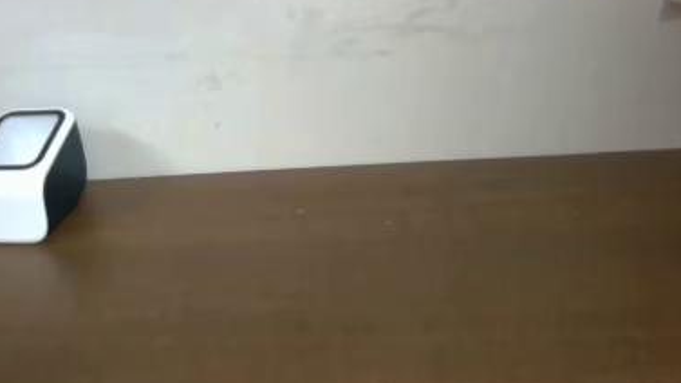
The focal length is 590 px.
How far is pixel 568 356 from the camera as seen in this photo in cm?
36.5

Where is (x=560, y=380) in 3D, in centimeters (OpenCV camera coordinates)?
(12.3, 10.8, 34.7)

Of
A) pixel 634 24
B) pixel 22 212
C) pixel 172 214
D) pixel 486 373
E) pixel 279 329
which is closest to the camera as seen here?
pixel 486 373

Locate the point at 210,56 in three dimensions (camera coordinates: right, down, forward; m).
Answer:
(-0.127, -0.130, 0.567)

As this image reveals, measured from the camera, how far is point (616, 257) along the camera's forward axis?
0.465m

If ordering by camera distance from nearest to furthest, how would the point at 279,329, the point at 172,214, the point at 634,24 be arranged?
1. the point at 279,329
2. the point at 172,214
3. the point at 634,24

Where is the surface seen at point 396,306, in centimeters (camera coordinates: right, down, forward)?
(3.7, 8.0, 41.1)

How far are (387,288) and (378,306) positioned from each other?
2.4 centimetres

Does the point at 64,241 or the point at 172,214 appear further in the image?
the point at 172,214

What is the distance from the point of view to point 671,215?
0.522m

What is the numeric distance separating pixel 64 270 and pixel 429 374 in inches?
11.85

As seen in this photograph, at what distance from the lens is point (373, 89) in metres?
0.594

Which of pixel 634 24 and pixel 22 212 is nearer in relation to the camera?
pixel 22 212

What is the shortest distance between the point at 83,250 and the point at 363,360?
0.896 ft

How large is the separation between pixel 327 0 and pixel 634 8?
0.271 meters

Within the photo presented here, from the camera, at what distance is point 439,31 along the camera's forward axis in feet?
1.886

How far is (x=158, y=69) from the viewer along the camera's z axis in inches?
22.35

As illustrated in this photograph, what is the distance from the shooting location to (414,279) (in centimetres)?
44.1

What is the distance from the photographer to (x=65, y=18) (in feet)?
1.772

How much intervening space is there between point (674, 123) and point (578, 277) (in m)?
0.273

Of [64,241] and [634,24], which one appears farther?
[634,24]

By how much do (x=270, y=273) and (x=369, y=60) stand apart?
0.244 meters

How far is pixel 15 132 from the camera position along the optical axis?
20.69 inches
